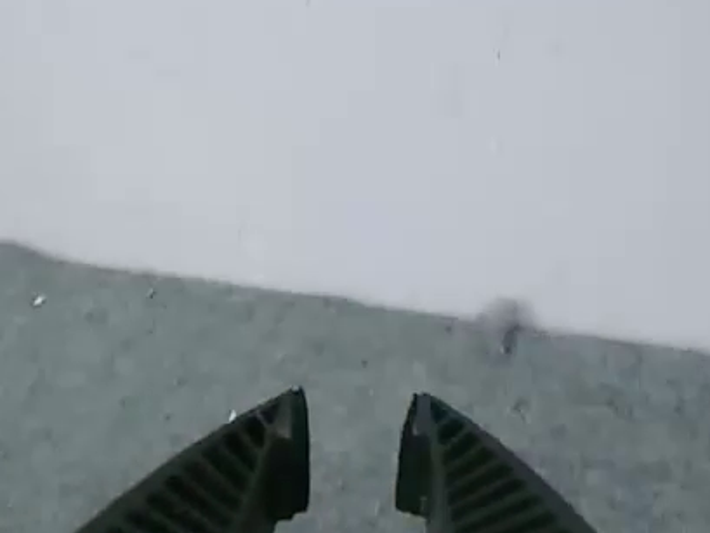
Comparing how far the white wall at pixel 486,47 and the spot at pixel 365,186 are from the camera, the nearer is the white wall at pixel 486,47.
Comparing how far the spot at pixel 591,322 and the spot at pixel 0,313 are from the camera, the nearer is the spot at pixel 591,322.
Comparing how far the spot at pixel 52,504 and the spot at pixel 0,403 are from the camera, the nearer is the spot at pixel 52,504.
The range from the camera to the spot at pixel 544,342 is 473 mm.
